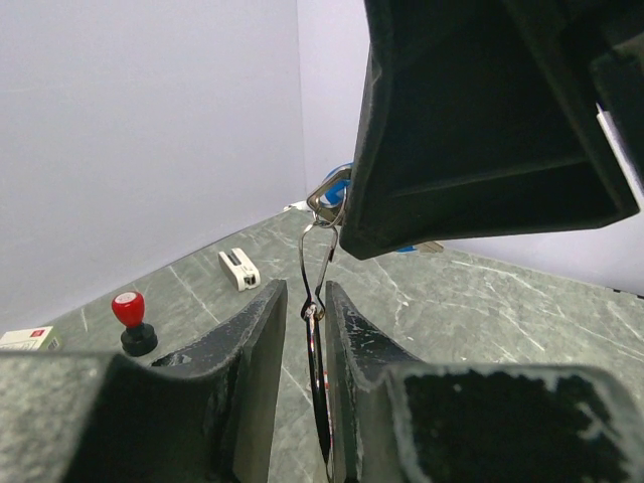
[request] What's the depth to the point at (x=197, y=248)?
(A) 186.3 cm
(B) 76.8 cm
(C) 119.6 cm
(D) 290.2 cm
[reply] B
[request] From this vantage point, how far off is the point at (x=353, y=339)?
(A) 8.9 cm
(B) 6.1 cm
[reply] A
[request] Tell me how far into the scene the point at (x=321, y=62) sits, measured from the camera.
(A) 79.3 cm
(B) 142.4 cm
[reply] A
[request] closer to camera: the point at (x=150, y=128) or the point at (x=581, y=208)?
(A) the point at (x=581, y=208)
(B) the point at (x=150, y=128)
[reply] A
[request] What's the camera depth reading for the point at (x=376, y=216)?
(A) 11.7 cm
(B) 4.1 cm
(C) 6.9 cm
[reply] A
